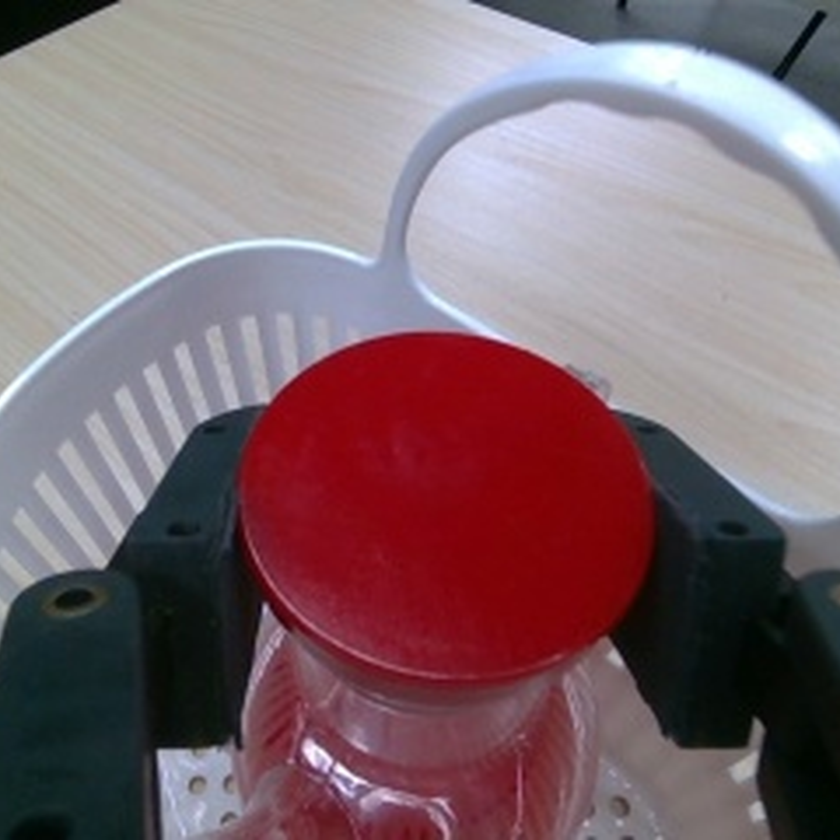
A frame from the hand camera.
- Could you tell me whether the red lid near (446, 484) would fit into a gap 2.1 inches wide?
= Yes
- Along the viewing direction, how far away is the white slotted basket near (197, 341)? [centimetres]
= 16.5
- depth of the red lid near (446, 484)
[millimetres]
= 71
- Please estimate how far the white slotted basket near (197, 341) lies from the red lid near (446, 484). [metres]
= 0.106
